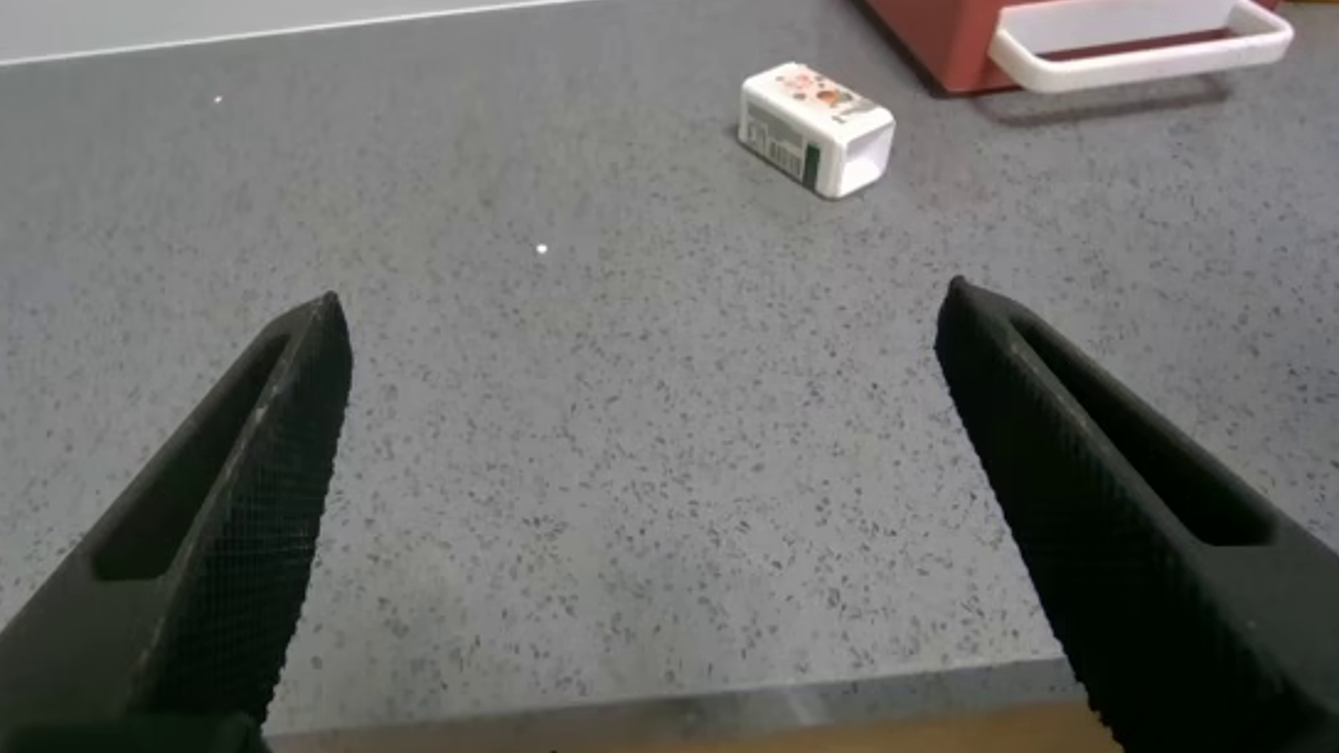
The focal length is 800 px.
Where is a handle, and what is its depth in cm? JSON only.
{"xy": [1175, 8], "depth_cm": 45.9}
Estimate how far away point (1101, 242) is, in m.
0.390
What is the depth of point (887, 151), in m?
0.427
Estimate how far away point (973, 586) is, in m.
0.271
